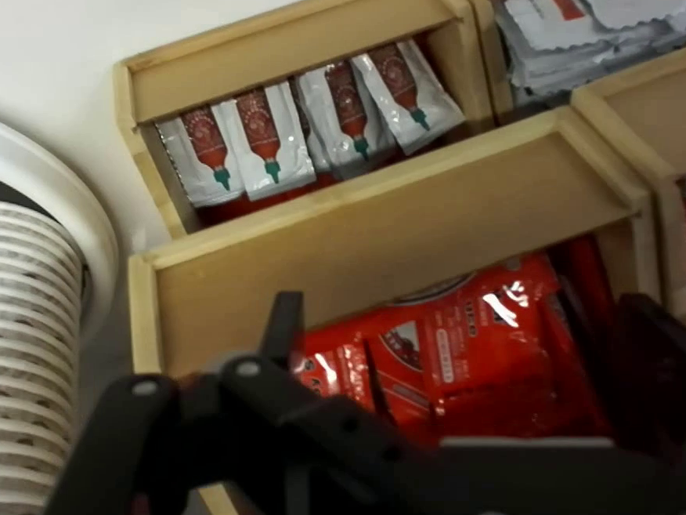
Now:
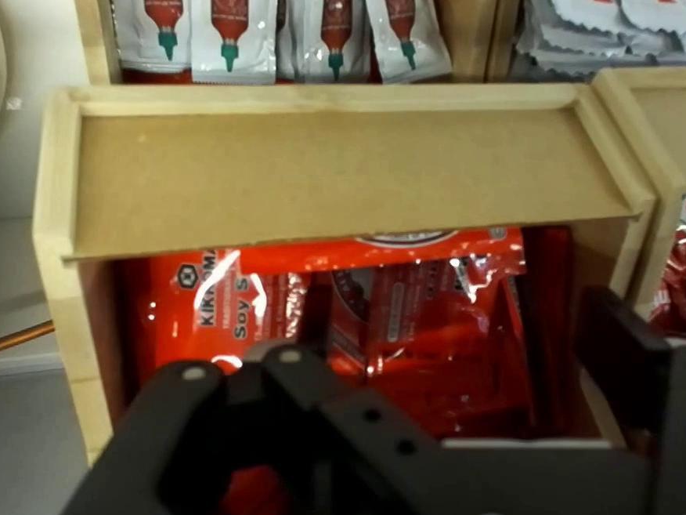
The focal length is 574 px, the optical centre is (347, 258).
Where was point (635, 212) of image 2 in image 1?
[634, 211]
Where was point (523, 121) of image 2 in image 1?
[512, 159]
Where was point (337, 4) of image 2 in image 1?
[347, 100]
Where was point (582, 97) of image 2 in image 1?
[562, 120]
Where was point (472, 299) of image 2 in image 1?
[515, 325]
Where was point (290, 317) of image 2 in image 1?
[356, 382]
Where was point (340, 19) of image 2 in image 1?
[353, 111]
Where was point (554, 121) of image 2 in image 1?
[543, 148]
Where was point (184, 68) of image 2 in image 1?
[241, 192]
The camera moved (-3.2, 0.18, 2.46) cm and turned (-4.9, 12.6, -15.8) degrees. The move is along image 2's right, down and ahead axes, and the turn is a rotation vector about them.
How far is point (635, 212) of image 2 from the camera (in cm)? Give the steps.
In image 1: (634, 211)
Lens distortion: small
Corrected for the turn = (634, 211) rotated by (4.9, -12.6, 15.8) degrees = (500, 225)
Disparity in x = 500 - 635 = -135 px
Pixels from centre = 500 - 347 = 153 px
Depth = (focal length * move right - pixels from centre * move ahead) / disparity = (574 * (-3.2) - 153 * 2.46) / (-135) = (-1836.8 - 376.38) / (-135) = -2213.18 / (-135) = 16.4 cm
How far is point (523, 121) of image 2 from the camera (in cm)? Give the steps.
In image 1: (512, 159)
Lens distortion: small
Corrected for the turn = (512, 159) rotated by (4.9, -12.6, 15.8) degrees = (411, 144)
Disparity in x = 411 - 523 = -112 px
Pixels from centre = 411 - 347 = 64 px
Depth = (focal length * move right - pixels from centre * move ahead) / disparity = (574 * (-3.2) - 64 * 2.46) / (-112) = (-1836.8 - 157.44) / (-112) = -1994.24 / (-112) = 17.8 cm
